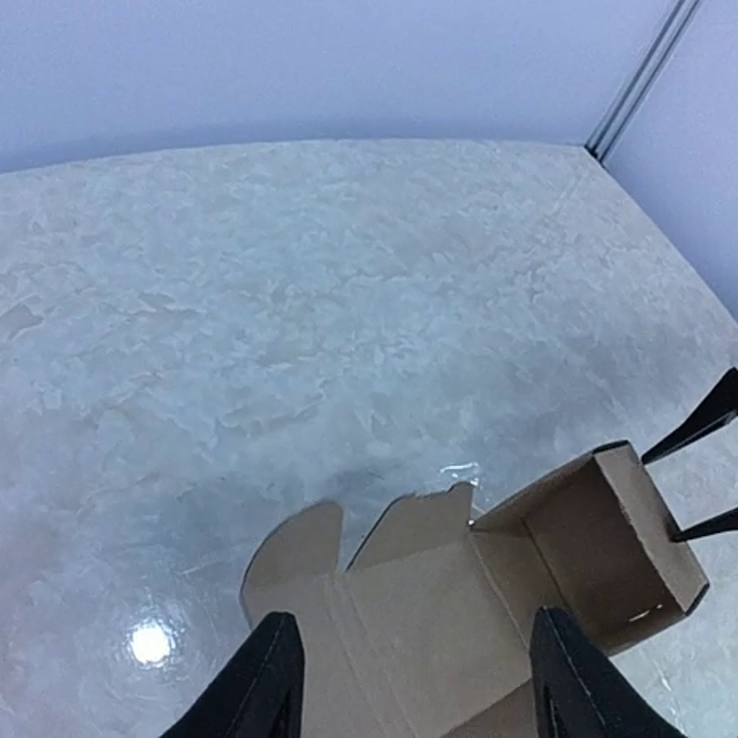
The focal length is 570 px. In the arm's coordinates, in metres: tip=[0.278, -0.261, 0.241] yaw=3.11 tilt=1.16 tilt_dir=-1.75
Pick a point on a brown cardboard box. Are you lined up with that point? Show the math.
Brown cardboard box: at (415, 634)
Where the gripper would land, going straight down: (278, 703)
Offset right in the picture: about 0.075 m
Offset up in the picture: about 0.044 m
Picture right, in the arm's axes = (cos(yaw), sin(yaw)) = (cos(3.11), sin(3.11)) = (-1.000, 0.032)
Picture up, in the arm's axes = (-sin(yaw), cos(yaw)) = (-0.032, -1.000)
Move = offset right * picture right + offset up * picture up = 0.075 * (-1.000, 0.032) + 0.044 * (-0.032, -1.000) = (-0.076, -0.042) m
Target = tip + move = (0.278, -0.261) + (-0.076, -0.042) = (0.202, -0.303) m
Distance to move = sqrt((-0.076)^2 + (-0.042)^2) = 0.087 m
Lined up (within 0.02 m)? 0.087 >= 0.02, so no
